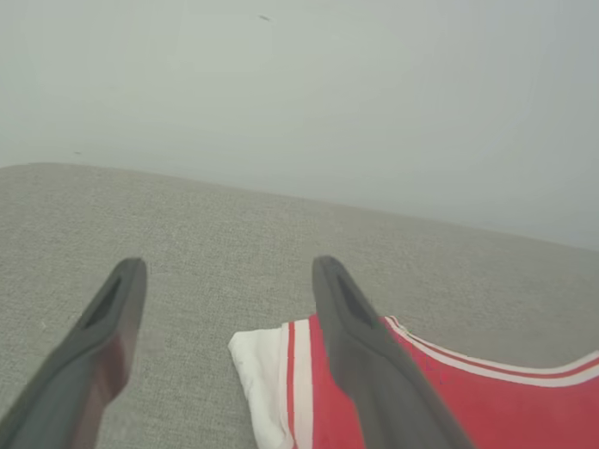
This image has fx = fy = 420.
| true distance point (x=544, y=198) to point (x=557, y=315) | 13.4 inches. |
| point (x=60, y=277) or point (x=245, y=47) farther away | Point (x=245, y=47). |
| depth at point (x=573, y=234) | 26.1 inches. |
| point (x=544, y=198) depth from viewpoint | 25.0 inches. |
